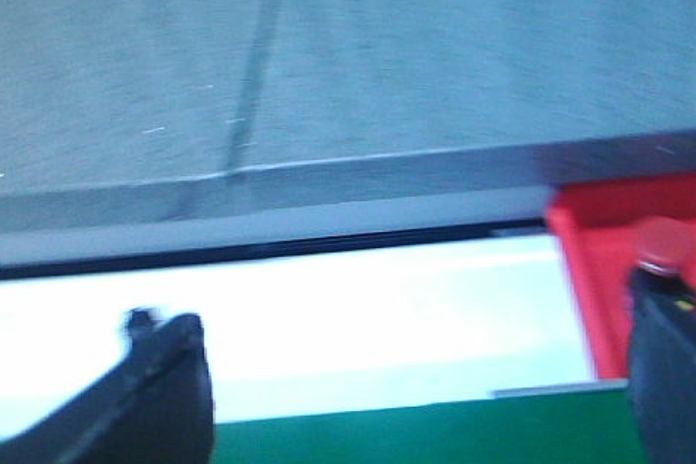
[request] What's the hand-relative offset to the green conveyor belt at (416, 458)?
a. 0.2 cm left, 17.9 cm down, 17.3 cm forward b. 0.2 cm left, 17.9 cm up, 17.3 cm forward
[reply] a
